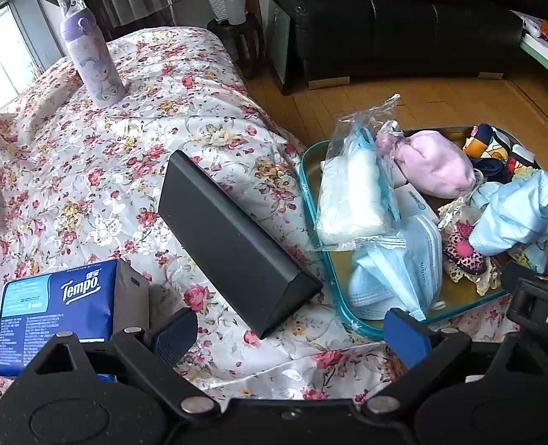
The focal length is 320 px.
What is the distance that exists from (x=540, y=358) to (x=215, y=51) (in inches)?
24.84

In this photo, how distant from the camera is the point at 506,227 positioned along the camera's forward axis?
18.7cm

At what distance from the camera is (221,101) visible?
16.26 inches

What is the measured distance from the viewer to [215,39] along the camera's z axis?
1.914ft

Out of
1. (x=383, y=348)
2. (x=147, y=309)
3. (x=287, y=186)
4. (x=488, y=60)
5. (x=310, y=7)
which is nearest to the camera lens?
(x=383, y=348)

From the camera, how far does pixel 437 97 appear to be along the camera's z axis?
97.6cm

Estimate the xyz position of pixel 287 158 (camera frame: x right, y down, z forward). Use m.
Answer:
(0.015, -0.073, 0.357)

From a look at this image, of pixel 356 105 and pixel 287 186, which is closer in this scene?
pixel 287 186

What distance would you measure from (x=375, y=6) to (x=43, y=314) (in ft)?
3.504

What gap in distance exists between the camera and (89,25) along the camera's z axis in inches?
13.79

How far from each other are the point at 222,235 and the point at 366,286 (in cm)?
11.5

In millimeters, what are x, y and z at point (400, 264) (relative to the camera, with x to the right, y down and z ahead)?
(91, 29, 212)

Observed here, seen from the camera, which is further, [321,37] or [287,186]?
[321,37]

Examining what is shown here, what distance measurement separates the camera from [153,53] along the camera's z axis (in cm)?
56.4

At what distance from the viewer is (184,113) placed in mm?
405

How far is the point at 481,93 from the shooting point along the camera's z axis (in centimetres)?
98.5

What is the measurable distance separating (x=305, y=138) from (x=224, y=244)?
0.744 meters

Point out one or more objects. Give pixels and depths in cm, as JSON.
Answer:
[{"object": "floral bedspread", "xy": [120, 149], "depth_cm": 38.2}, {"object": "black box", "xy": [234, 242], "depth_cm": 22.1}, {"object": "teal-rimmed metal tray", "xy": [310, 162], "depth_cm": 30.8}, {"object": "lilac bottle", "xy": [95, 65], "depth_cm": 40.3}, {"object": "blue Tempo tissue pack", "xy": [61, 301], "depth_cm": 20.0}]
